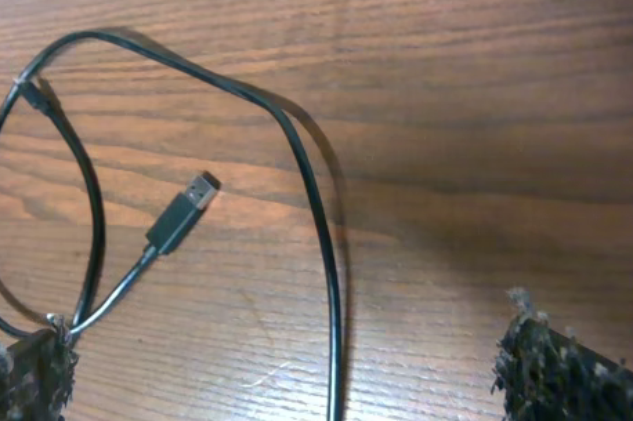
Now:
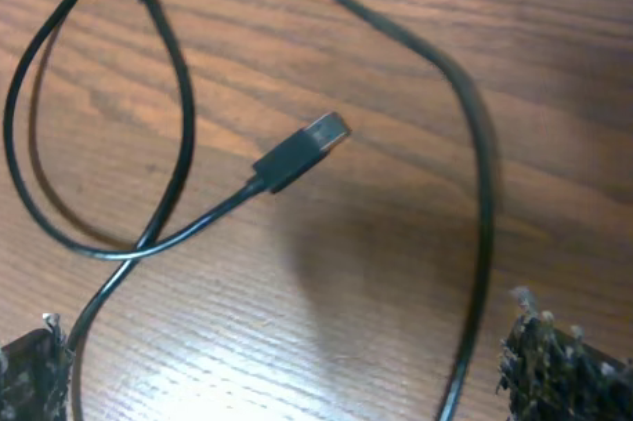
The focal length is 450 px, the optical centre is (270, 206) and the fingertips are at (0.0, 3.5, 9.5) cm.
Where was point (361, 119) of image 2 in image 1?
[228, 172]
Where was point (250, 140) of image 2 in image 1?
[146, 211]
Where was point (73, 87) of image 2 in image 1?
[10, 199]
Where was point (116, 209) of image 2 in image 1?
[56, 295]
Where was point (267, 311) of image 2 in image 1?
[182, 357]
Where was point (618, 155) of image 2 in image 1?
[436, 152]
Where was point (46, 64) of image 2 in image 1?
out of view
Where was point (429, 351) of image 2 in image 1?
[313, 365]
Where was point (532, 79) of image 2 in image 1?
[356, 101]
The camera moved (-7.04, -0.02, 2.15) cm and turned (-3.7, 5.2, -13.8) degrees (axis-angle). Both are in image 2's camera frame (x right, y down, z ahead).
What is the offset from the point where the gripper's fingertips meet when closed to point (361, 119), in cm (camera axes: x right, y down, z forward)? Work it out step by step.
Match in image 1: (228, 172)
Lens distortion: small
With the camera's turn undone = (228, 172) rotated by (3.7, -5.2, 13.8) degrees = (199, 128)
Disparity in x = 199 − 361 = -162 px
Pixels from centre = 199 − 270 = -71 px
Depth = (focal length × move right − pixels from centre × move ahead) ÷ disparity = (450 × (-7.04) − (-71) × 2.15) ÷ (-162) = (-3168 − (-152.65)) ÷ (-162) = -3015.35 ÷ (-162) = 18.6 cm
Right of the camera = (x − centre x) × depth ÷ focal length = (361 − 270) × 18.6 ÷ 450 = 3.8 cm
Down from the camera = (y − centre y) × depth ÷ focal length = (119 − 206) × 18.6 ÷ 450 = -3.6 cm
Offset = (right, down, depth) − fingertips = (3.8, -3.6, 18.6) − (0.0, 3.5, 9.5) = (3.8, -7.1, 9.1) cm
Between the fingers? no
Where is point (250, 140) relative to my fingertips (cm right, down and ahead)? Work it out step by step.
Match in image 1: (146, 211)
Lens distortion: small
With the camera's turn undone = (146, 211) rotated by (3.7, -5.2, 13.8) degrees = (107, 146)
Disparity in x = 107 − 250 = -143 px
Pixels from centre = 107 − 270 = -163 px
Depth = (focal length × move right − pixels from centre × move ahead) ÷ disparity = (450 × (-7.04) − (-163) × 2.15) ÷ (-143) = (-3168 − (-350.45)) ÷ (-143) = -2817.55 ÷ (-143) = 19.7 cm
Right of the camera = (x − centre x) × depth ÷ focal length = (250 − 270) × 19.7 ÷ 450 = -0.9 cm
Down from the camera = (y − centre y) × depth ÷ focal length = (140 − 206) × 19.7 ÷ 450 = -2.9 cm
Offset = (right, down, depth) − fingertips = (-0.9, -2.9, 19.7) − (0.0, 3.5, 9.5) = (-0.9, -6.4, 10.2) cm
Between the fingers? no
